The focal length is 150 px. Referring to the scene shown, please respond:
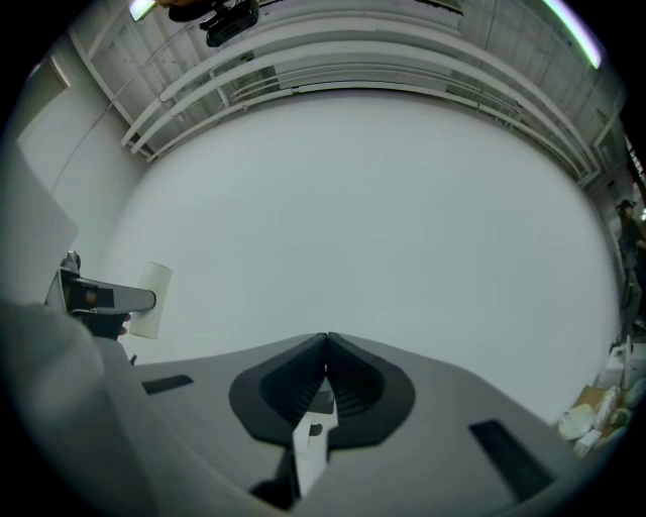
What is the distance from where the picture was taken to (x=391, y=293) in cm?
27.8

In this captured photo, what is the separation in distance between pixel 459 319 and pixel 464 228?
0.744 feet

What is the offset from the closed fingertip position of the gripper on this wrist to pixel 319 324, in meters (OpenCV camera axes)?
(-0.003, 0.075, 0.169)

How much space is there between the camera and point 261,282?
32.1cm

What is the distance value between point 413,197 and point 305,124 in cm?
61.8

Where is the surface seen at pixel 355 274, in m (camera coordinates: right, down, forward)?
(0.062, 0.034, 0.301)

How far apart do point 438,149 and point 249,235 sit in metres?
0.722

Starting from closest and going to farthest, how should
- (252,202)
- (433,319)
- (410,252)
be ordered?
(433,319) < (410,252) < (252,202)

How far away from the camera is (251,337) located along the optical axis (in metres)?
0.279

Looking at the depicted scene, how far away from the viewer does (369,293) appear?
0.284 m

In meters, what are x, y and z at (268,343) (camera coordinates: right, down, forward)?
(-0.112, 0.173, 0.271)

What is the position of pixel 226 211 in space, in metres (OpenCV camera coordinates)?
(-0.311, -0.145, 0.424)

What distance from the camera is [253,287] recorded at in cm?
31.9

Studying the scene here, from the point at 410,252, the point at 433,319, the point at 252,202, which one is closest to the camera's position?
the point at 433,319

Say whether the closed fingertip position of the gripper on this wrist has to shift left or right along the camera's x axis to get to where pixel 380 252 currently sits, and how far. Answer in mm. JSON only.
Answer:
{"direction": "right", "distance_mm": 123}

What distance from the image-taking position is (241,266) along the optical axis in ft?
1.124

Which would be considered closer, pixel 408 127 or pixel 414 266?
pixel 414 266

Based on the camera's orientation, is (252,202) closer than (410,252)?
No

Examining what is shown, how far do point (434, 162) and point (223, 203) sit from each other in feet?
2.387

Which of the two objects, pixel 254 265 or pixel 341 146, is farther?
pixel 341 146

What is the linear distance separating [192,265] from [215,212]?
0.609 feet

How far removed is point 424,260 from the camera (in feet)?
0.960

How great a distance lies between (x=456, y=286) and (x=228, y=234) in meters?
0.578

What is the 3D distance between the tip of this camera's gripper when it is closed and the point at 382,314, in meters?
0.205

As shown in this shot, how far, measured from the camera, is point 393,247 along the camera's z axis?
31.1 cm

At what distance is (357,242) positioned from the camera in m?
0.325

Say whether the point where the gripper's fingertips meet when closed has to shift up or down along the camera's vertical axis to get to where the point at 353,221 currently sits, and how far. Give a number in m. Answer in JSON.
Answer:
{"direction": "up", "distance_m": 0.136}
